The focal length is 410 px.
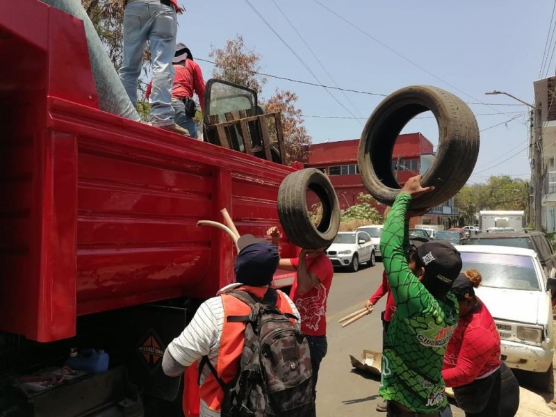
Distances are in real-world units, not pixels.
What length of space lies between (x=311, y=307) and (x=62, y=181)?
7.44 ft

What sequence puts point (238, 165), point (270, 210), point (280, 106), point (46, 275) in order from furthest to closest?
point (280, 106) > point (270, 210) > point (238, 165) > point (46, 275)

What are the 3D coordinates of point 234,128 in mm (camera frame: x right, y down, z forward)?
(-424, -783, 4008)

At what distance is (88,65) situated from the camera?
1964 mm

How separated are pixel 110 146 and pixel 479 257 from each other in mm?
6111

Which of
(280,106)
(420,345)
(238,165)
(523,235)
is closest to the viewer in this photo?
(420,345)

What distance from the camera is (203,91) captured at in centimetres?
451

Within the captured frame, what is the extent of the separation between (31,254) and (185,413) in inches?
46.4

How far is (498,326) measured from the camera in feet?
16.5

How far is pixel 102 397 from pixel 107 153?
131 cm

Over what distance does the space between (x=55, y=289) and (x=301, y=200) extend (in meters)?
1.47

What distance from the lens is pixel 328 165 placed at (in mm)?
38938

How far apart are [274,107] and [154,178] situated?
17.0 m

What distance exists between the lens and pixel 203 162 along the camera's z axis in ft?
8.89

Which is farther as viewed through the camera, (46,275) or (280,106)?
(280,106)

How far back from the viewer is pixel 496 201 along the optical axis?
74438mm

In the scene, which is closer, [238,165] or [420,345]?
[420,345]

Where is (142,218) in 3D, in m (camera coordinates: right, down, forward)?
(-0.75, 0.06, 2.29)

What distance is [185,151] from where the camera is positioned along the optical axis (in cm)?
256

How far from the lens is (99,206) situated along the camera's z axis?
2035mm

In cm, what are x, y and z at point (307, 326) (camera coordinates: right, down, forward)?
(25, 99, 344)

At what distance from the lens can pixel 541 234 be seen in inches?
408

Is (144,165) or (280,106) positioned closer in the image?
(144,165)
